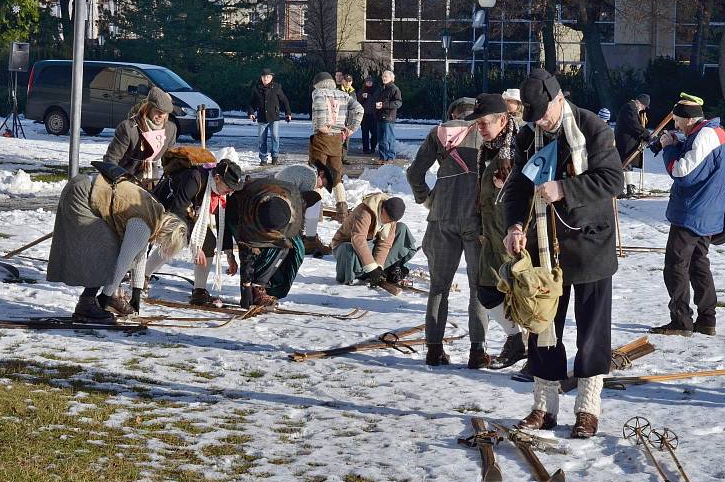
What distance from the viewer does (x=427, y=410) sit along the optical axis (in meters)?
6.87

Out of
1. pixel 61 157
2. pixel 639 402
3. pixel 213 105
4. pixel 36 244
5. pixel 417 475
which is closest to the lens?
pixel 417 475

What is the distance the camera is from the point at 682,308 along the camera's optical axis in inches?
353

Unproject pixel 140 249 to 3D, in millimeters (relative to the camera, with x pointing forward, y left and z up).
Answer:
(8641, 1533, -59)

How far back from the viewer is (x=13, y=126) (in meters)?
28.7

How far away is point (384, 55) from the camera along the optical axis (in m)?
49.1

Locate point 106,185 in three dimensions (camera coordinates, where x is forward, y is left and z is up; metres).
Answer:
(8.60, 1.76, 0.38)

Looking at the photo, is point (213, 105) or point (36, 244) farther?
point (213, 105)

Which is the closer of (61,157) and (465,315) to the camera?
(465,315)

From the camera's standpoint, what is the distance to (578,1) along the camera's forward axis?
38.5 meters

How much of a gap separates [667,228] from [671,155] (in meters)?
6.38

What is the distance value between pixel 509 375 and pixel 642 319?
225 centimetres

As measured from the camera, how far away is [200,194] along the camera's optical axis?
922cm

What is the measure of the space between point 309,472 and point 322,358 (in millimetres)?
2516

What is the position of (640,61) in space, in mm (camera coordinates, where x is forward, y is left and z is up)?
(46345, -10297, 6648)

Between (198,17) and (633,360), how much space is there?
118ft

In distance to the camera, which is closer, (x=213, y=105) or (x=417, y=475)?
(x=417, y=475)

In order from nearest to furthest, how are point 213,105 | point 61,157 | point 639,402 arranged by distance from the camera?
1. point 639,402
2. point 61,157
3. point 213,105

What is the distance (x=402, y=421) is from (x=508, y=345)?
1534mm

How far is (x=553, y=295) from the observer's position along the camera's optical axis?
5.97 metres

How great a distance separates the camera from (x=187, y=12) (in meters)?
42.1

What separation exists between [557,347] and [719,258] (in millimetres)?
7032

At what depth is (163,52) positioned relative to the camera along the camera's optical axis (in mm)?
43039
